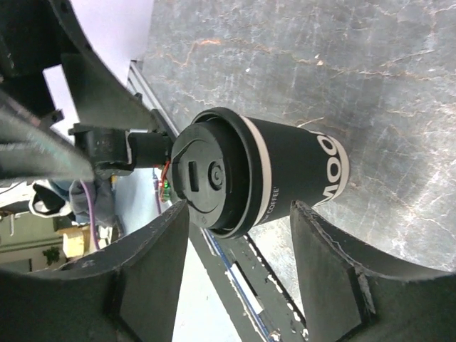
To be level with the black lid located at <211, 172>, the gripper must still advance 3.7 cm.
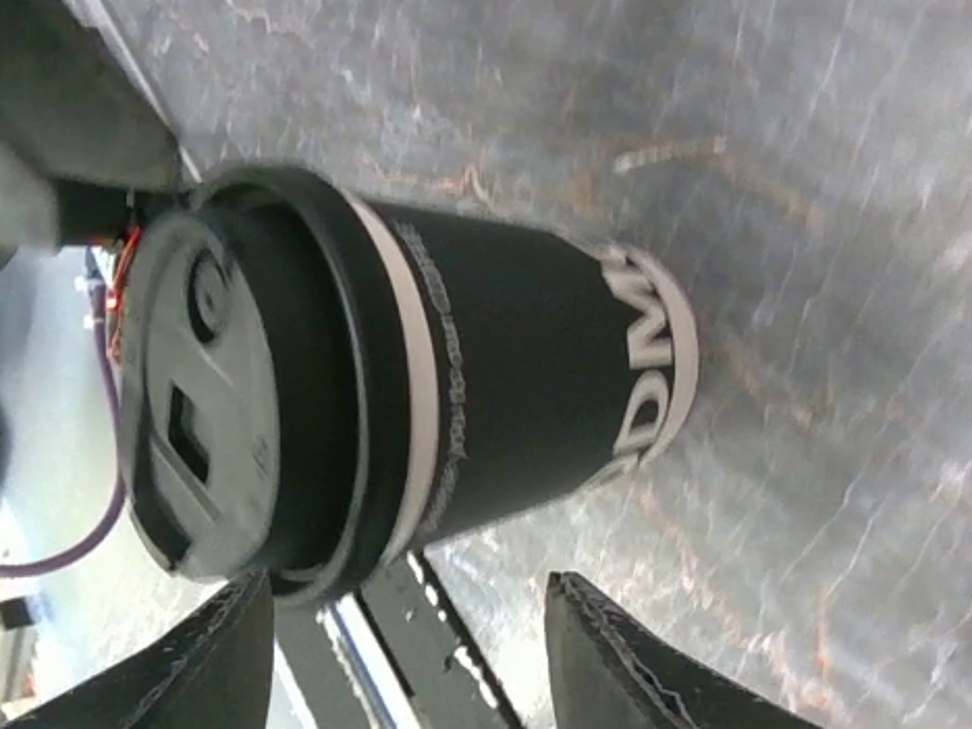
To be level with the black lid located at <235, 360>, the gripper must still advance 3.5 cm.
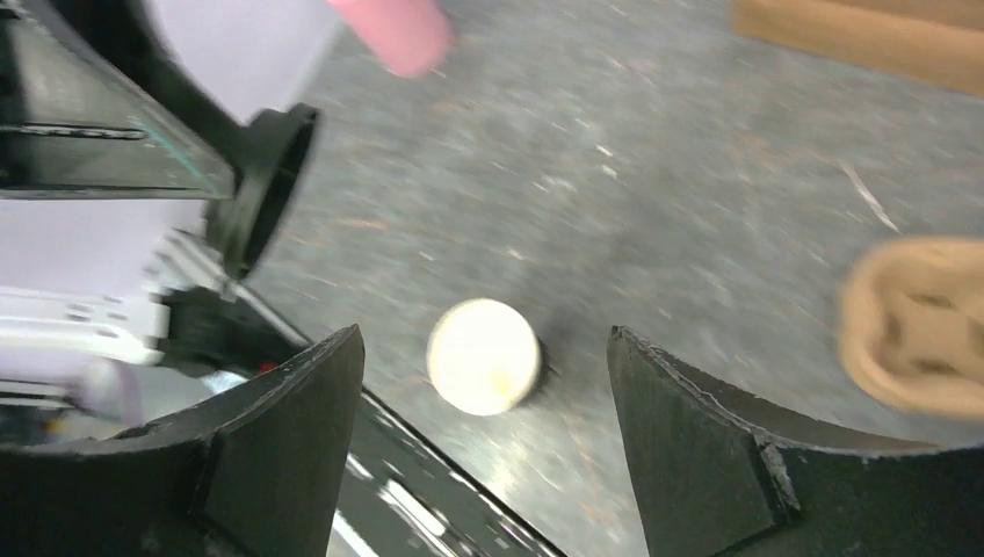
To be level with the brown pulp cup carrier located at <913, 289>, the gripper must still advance 12.8 cm.
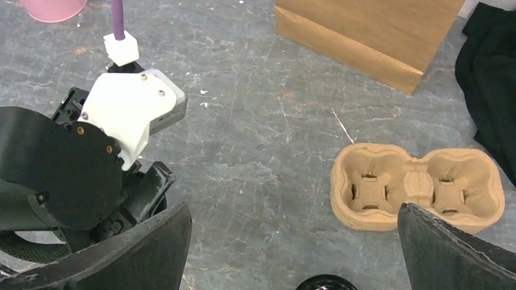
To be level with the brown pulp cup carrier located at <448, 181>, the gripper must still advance 22.7 cm.
